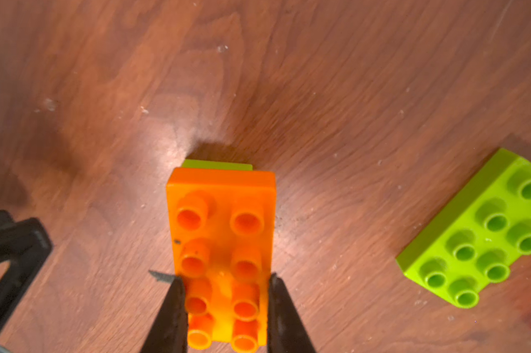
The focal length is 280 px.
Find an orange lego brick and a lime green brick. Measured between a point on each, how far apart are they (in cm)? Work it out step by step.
Orange lego brick: at (222, 202), depth ≈ 8.5 cm
Lime green brick: at (491, 225), depth ≈ 11.3 cm
Offset across the image ≈ 10.8 cm
Depth offset = 11.3 − 8.5 = 2.8 cm
Total distance = √(offset across the image² + depth offset²) = √(10.8² + 2.8²) = 11.2 cm
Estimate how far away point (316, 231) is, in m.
0.135
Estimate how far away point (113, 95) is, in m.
0.124
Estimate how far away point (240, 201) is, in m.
0.083
